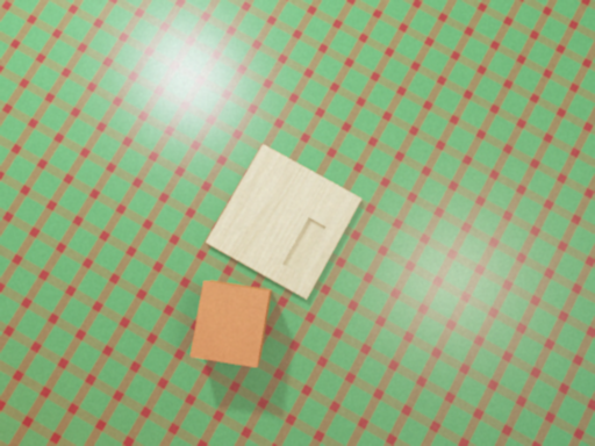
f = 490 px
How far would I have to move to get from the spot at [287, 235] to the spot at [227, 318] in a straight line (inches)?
roughly 5 in
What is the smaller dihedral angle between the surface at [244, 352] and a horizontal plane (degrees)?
roughly 0°
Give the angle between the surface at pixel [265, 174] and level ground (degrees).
roughly 0°
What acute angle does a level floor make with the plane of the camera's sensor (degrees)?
roughly 7°
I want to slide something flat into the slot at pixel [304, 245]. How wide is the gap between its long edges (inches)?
roughly 1 in
